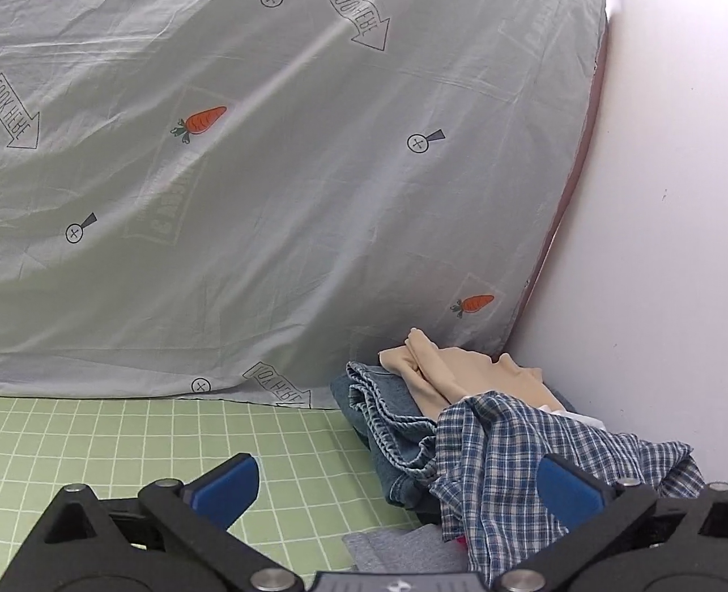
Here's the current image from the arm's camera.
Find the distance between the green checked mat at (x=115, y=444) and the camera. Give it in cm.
around 45.2 cm
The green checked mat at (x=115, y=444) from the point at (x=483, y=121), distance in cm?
around 65.4 cm
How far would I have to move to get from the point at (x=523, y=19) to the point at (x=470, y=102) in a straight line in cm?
around 17.1 cm
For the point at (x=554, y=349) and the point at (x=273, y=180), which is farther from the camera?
the point at (x=554, y=349)
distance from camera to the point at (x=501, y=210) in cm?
around 59.9 cm
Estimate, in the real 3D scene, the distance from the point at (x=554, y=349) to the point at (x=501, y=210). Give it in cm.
around 24.4 cm
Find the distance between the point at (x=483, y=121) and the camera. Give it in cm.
around 54.8 cm
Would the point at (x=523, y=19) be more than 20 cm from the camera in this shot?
yes
